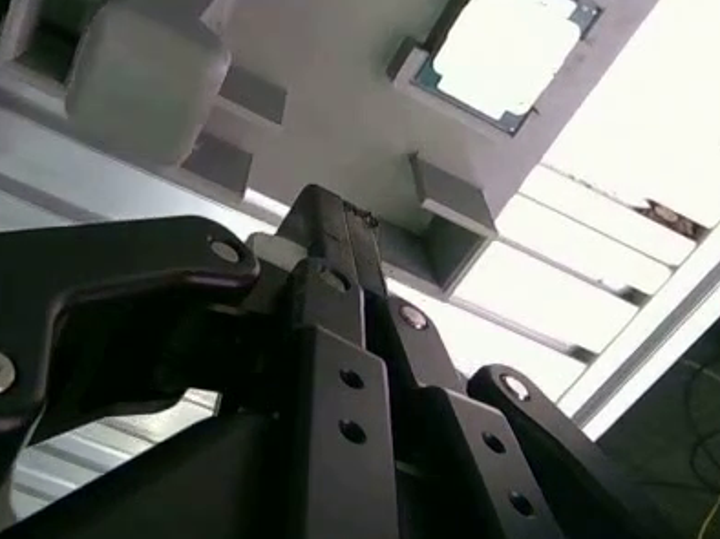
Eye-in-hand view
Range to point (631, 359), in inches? 15.1 inches.
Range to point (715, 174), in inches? 12.9 inches.
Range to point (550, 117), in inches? 11.9 inches.
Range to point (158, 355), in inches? 4.3 inches.
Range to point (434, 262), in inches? 12.4 inches.
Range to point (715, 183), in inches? 13.0 inches.
